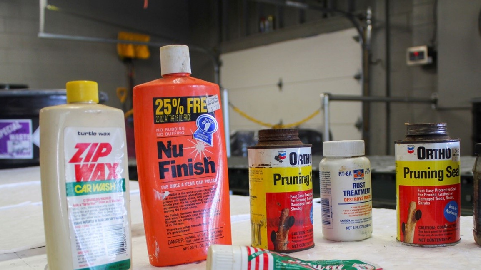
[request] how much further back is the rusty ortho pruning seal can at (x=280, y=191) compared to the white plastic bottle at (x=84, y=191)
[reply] Approximately 12.4 cm
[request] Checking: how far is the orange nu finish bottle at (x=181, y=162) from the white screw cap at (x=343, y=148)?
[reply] Approximately 21.4 cm
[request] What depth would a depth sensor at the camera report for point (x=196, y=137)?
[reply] Approximately 81.7 cm
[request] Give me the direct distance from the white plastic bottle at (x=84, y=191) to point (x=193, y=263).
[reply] Approximately 16.5 cm
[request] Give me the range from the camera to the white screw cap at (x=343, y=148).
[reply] Approximately 90.7 cm
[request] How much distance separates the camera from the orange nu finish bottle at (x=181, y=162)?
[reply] Approximately 80.9 cm
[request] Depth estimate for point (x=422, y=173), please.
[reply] Approximately 86.0 cm
